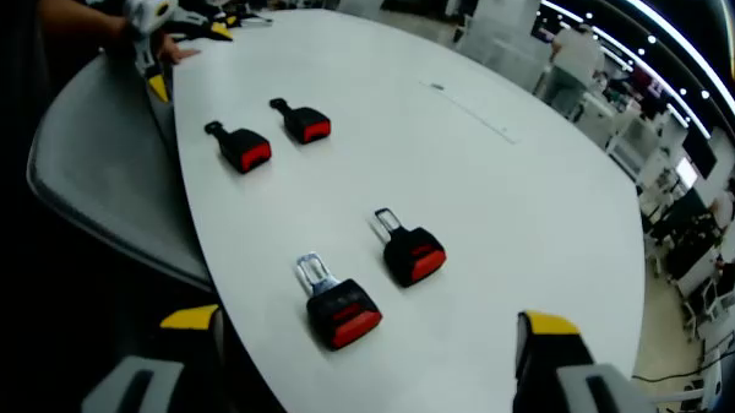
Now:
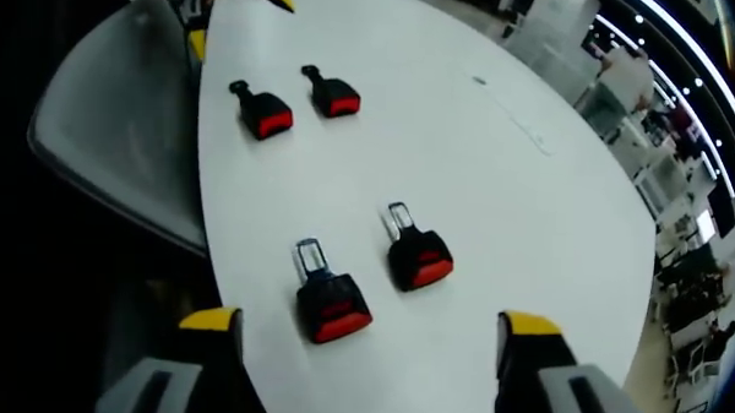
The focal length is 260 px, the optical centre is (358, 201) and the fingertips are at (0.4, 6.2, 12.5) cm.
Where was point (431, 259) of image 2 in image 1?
[424, 251]
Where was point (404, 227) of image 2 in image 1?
[393, 229]
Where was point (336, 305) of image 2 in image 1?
[345, 309]
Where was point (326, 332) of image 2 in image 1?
[340, 336]
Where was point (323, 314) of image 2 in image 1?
[335, 319]
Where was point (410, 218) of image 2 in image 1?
[397, 221]
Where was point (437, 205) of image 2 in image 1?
[419, 205]
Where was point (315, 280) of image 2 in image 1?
[320, 290]
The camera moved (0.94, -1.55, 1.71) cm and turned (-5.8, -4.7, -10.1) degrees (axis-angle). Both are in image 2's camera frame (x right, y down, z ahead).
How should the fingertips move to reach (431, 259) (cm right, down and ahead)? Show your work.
Match in image 1: (424, 251)
Lens distortion: small
Without the rotation = (424, 251) rotated by (5.8, 4.7, 10.1) degrees = (438, 238)
Parallax in y = 238 − 259 = -21 px
Pixels from centre = 238 − 201 = 37 px
Depth = (focal length × move down − pixels from centre × move ahead) ÷ parallax = (260 × (-1.55) − 37 × 1.71) ÷ (-21) = (-403 − 63.27) ÷ (-21) = -466.27 ÷ (-21) = 22.2 cm
Right of the camera ≈ 6.5 cm
Down from the camera ≈ 5.2 cm
Offset = (right, down, depth) − fingertips = (6.5, 5.2, 22.2) − (0.4, 6.2, 12.5) = (6.1, -1.0, 9.7) cm
Would the fingertips close on that exact spot? no
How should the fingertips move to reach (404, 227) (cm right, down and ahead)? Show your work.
Match in image 1: (393, 229)
Lens distortion: small
Without the rotation = (393, 229) rotated by (5.8, 4.7, 10.1) degrees = (411, 211)
Parallax in y = 211 − 227 = -16 px
Pixels from centre = 211 − 201 = 10 px
Depth = (focal length × move down − pixels from centre × move ahead) ÷ parallax = (260 × (-1.55) − 10 × 1.71) ÷ (-16) = (-403 − 17.1) ÷ (-16) = -420.1 ÷ (-16) = 26.3 cm
Right of the camera = (x − centre x) × depth ÷ focal length = (404 − 358) × 26.3 ÷ 260 = 4.7 cm
Down from the camera = (y − centre y) × depth ÷ focal length = (227 − 201) × 26.3 ÷ 260 = 2.6 cm
Offset = (right, down, depth) − fingertips = (4.7, 2.6, 26.3) − (0.4, 6.2, 12.5) = (4.3, -3.6, 13.8) cm
Would the fingertips close on that exact spot? no
